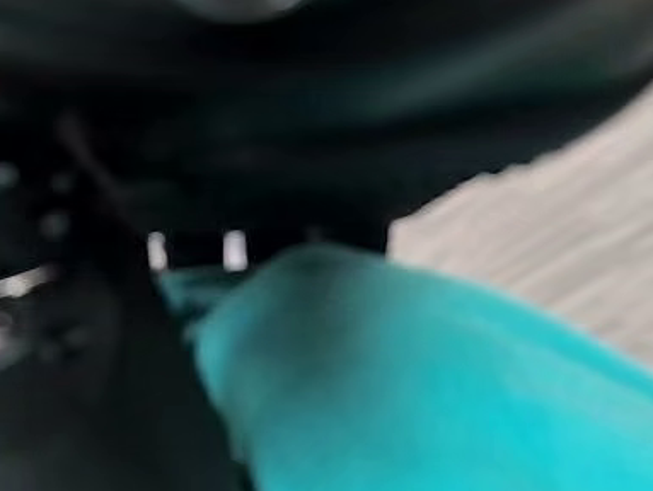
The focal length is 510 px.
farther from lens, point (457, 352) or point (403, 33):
point (457, 352)
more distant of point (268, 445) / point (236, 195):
point (268, 445)
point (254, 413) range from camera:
4 in
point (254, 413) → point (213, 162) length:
2 in
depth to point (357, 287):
4 in
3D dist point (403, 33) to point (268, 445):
3 in
